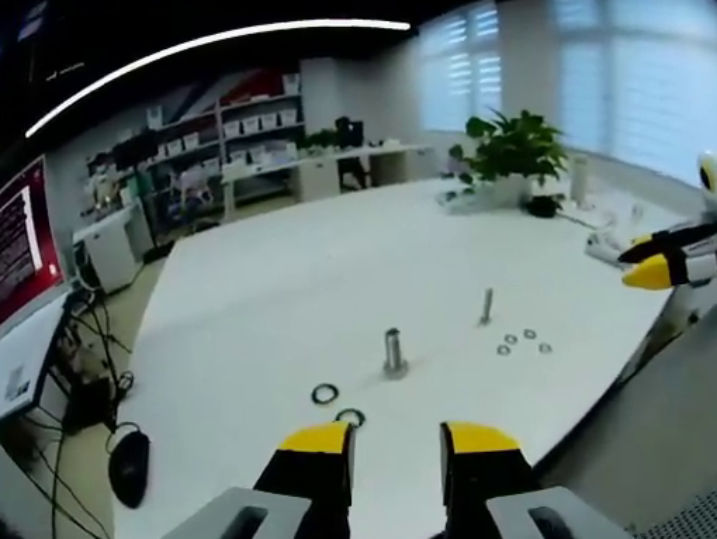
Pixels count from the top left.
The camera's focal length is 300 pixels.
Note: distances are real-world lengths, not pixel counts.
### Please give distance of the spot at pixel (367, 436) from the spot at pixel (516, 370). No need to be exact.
approx. 21 cm

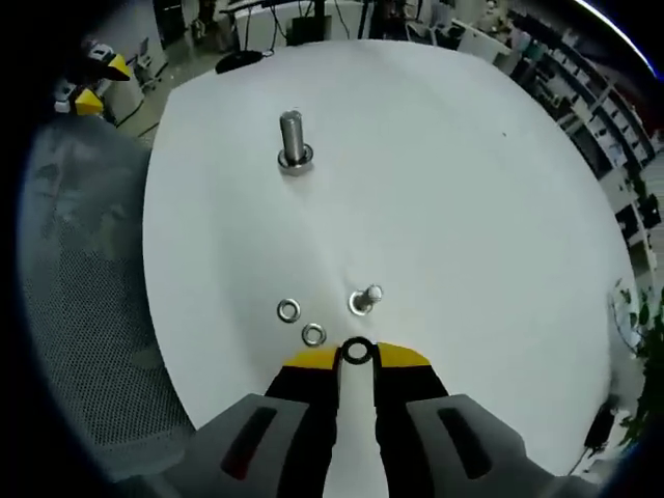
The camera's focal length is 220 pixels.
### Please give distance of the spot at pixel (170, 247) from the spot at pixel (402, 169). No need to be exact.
approx. 27 cm

